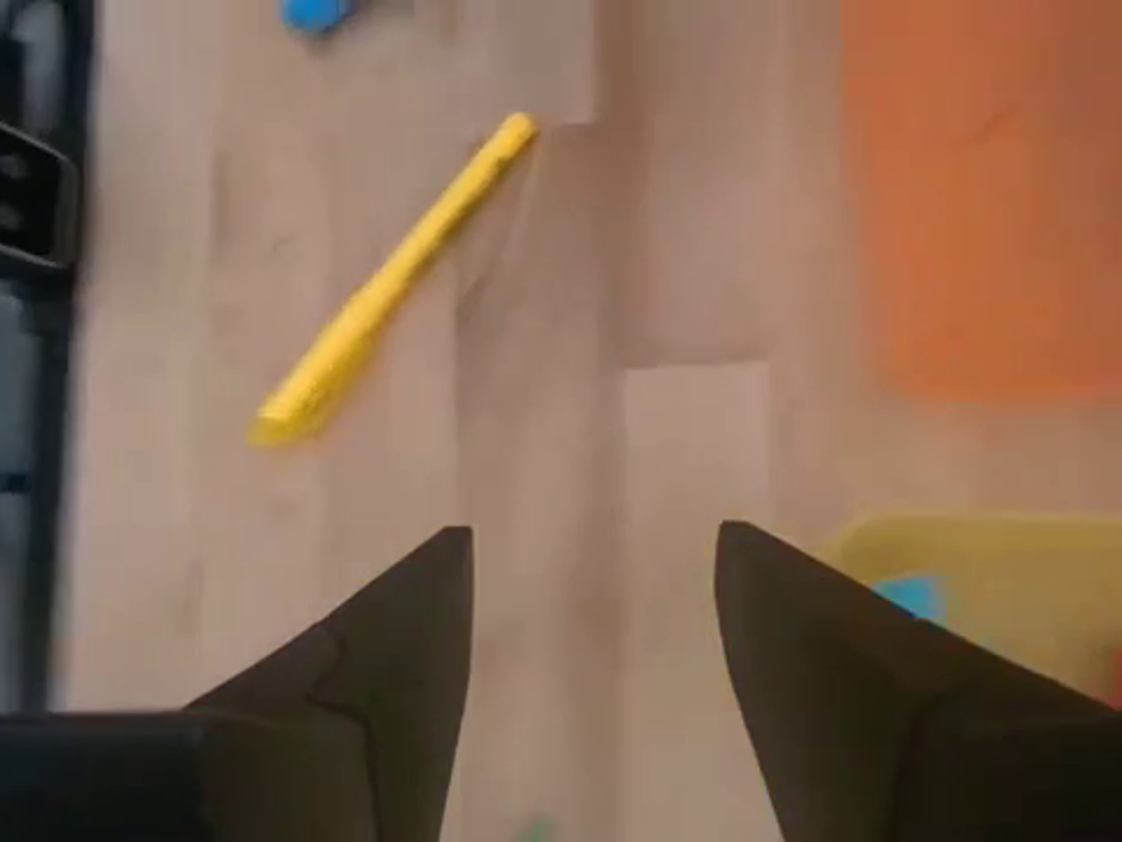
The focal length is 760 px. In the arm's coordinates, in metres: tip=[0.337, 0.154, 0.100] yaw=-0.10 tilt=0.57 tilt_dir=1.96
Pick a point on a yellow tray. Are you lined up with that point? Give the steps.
Yellow tray: at (1053, 583)
Spot straight below the gripper: (682, 544)
Gap right in the picture ≈ 0.092 m
Gap up in the picture ≈ -0.010 m
Picture right, in the arm's axes = (cos(yaw), sin(yaw)) = (cos(-0.10), sin(-0.10)) = (0.995, -0.100)
Picture up, in the arm's axes = (-sin(yaw), cos(yaw)) = (0.100, 0.995)
Move = gap right · picture right + gap up · picture up = 0.092 · (0.995, -0.100) + (-0.010) · (0.100, 0.995) = (0.091, -0.019) m
Goal = tip + move = (0.337, 0.154) + (0.091, -0.019) = (0.428, 0.135) m
Length of the move = √(0.091² + (-0.019)²) = 0.093 m
Lined up (within 0.02 m)? 0.093 ≥ 0.02, so no
